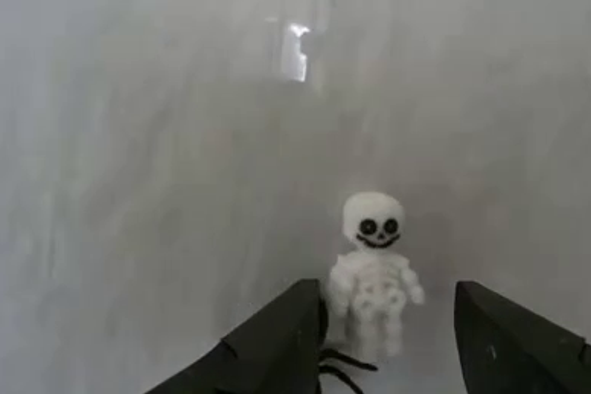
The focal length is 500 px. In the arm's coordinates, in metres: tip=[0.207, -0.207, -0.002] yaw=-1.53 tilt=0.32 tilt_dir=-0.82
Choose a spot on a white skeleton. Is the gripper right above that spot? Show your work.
White skeleton: pixel (370, 268)
Where the gripper would land: (388, 302)
Offset right in the image ≈ -0.005 m
Offset up in the image ≈ 0.008 m
Image right, in the arm's axes = (cos(yaw), sin(yaw)) = (cos(-1.53), sin(-1.53)) = (0.041, -0.999)
Image up, in the arm's axes = (-sin(yaw), cos(yaw)) = (0.999, 0.041)
Move = offset right × image right + offset up × image up = -0.005 × (0.041, -0.999) + 0.008 × (0.999, 0.041) = (0.008, 0.005) m
Target = tip + move = (0.207, -0.207) + (0.008, 0.005) = (0.215, -0.202) m
Distance to move = √(0.008² + 0.005²) = 0.009 m
Lined up (within 0.02 m)? 0.009 < 0.02, so yes
